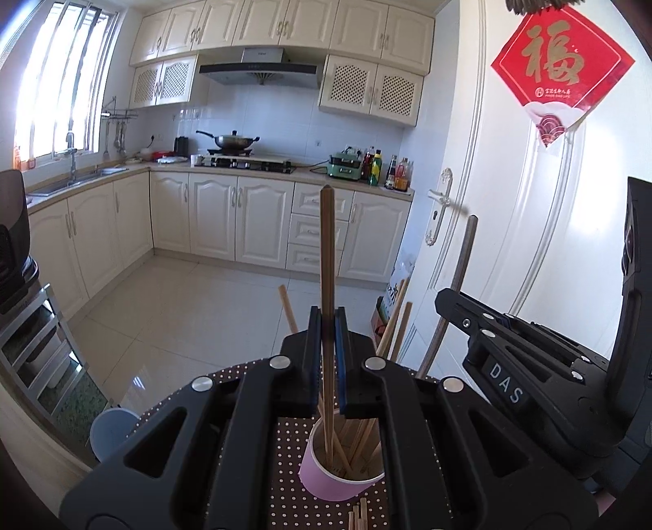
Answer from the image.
If I'm looking through this camera, how far away is the surface at <379, 268>, in m? Format: JSON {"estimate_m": 1.85}
What's the range from the camera to the surface at <427, 87>, in m? Format: JSON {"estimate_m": 1.43}
What distance is the surface at <274, 292> from the camera at, in m? Format: JSON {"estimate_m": 1.69}
Checking: how far is the surface at <427, 87> from the surface at <188, 120>, in m? Format: JSON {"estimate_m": 2.04}
Give the depth of the surface at <188, 120> relative to the camera. In m, please. Format: JSON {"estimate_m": 1.81}
Please report the distance between the lens and the surface at <278, 125>. In m, please. Format: JSON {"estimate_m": 1.88}
Tell me how far it is between the surface at <257, 210> and the surface at <278, 125>. In m, please. Format: JSON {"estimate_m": 0.80}
what is distance of the surface at <281, 260> to the camera
In m, please. Format: JSON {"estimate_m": 1.83}
